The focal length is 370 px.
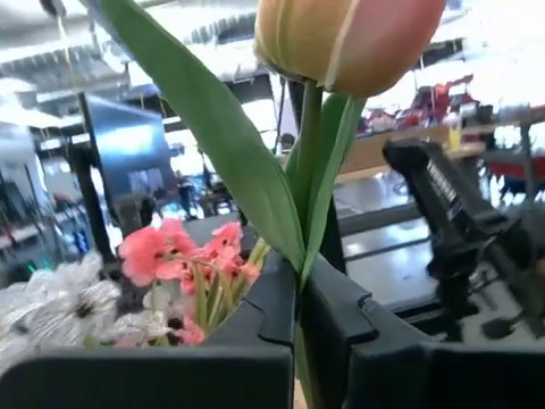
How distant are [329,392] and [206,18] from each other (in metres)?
4.417

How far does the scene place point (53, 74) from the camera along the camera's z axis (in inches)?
162.79

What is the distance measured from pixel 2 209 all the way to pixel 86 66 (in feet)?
6.024

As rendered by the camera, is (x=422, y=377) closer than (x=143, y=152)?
Yes

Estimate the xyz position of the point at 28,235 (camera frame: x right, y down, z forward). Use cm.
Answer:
(-248.8, 31.9, 368.3)

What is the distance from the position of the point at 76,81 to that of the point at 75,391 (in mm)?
4961

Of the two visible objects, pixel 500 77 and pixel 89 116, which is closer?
pixel 89 116

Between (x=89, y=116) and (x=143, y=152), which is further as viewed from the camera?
(x=143, y=152)

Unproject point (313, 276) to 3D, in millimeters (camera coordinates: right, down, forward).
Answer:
(10, 17, 88)

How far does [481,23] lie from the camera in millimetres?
3694

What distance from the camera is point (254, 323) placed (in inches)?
2.53

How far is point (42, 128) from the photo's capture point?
4.092 metres

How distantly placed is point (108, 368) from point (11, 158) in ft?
15.468

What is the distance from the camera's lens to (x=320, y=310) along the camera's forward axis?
0.078 m

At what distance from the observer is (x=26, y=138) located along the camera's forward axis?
13.038 feet

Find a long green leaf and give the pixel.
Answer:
(207, 125)

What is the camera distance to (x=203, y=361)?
0.035 metres

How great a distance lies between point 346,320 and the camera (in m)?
0.066
